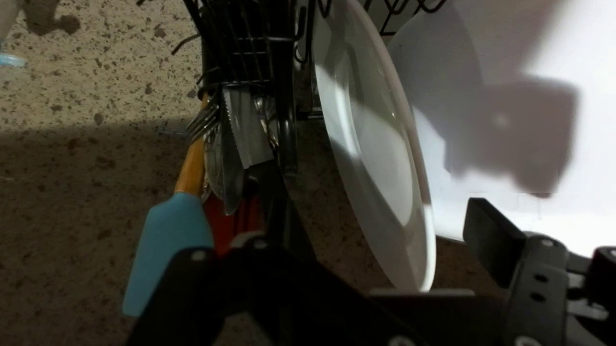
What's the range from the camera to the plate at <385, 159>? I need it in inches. 10.2
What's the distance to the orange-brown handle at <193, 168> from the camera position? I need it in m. 0.309
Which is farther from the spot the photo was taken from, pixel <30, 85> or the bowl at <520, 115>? pixel <30, 85>
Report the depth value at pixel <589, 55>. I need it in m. 0.155
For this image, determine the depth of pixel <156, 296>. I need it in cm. 9.2
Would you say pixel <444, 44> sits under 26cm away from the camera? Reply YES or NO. YES.
